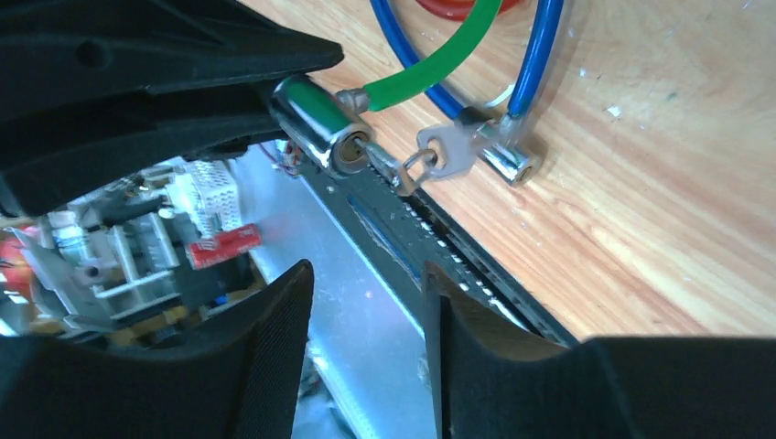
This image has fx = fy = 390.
Is the tool tip left of the chrome cylinder at pixel [318, 123]?
Options: Yes | No
No
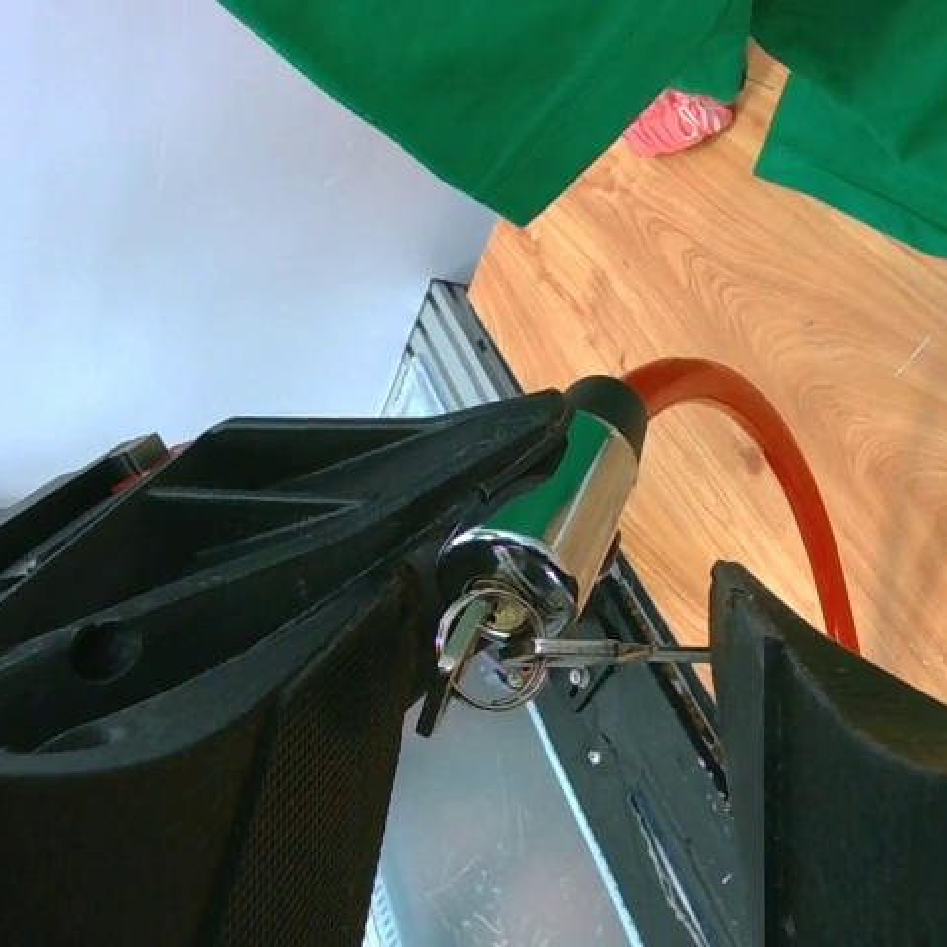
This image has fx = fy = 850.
Is the tool tip left of the green garment at pixel [942, 127]?
Options: No | Yes
Yes
